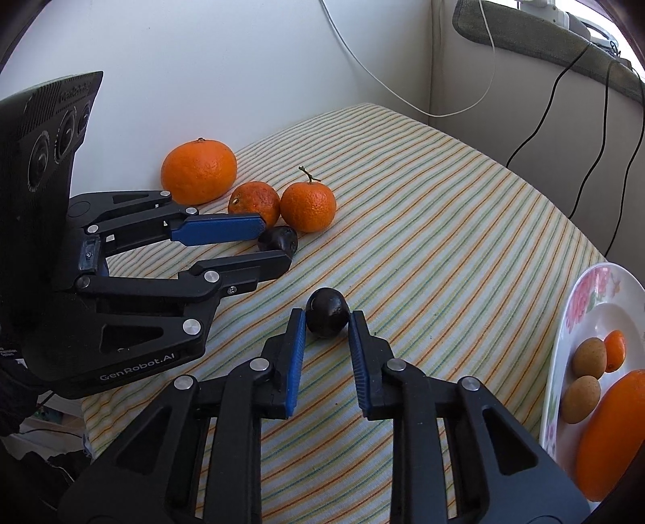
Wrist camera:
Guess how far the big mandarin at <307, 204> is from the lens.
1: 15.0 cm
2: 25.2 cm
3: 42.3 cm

1: 15.0 cm

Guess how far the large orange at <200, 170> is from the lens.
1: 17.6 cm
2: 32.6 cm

1: 17.6 cm

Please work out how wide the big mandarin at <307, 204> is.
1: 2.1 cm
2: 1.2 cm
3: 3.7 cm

3: 3.7 cm

